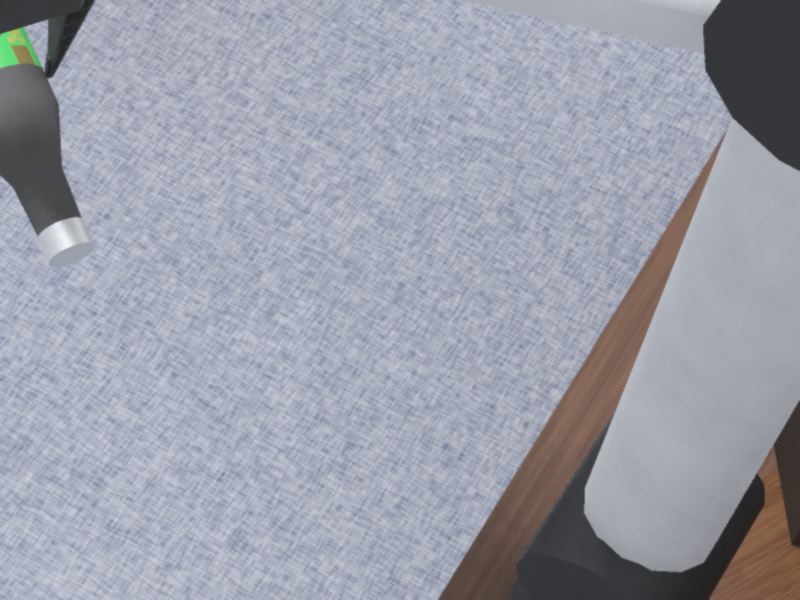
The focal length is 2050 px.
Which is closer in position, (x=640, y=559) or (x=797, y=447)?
(x=640, y=559)

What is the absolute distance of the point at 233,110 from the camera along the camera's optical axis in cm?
250.7

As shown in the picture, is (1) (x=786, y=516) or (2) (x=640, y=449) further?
(1) (x=786, y=516)

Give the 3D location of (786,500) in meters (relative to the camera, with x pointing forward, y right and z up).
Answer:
(1.433, 0.271, -0.140)

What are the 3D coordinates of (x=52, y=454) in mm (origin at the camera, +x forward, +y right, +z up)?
(2279, -387, -172)

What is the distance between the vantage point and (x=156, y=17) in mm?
2572

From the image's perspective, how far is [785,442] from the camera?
142.8 centimetres

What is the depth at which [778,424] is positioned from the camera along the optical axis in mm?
1000

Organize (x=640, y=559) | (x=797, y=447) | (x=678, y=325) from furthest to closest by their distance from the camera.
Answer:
(x=797, y=447) → (x=640, y=559) → (x=678, y=325)

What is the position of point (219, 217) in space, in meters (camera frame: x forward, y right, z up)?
(2.433, -0.215, 0.098)

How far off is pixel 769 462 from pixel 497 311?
941mm

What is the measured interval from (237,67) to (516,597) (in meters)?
1.300

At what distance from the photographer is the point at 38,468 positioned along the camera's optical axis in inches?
89.39

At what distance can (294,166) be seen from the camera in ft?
8.105

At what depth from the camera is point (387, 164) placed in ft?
8.120

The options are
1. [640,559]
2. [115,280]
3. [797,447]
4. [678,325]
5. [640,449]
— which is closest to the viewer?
[678,325]

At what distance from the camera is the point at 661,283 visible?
1526mm

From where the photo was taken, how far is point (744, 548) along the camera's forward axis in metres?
1.424

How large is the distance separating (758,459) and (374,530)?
48.64 inches

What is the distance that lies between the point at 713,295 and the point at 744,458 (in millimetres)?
153

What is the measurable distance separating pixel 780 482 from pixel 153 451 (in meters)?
0.998

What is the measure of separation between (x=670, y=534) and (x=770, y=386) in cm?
19.0
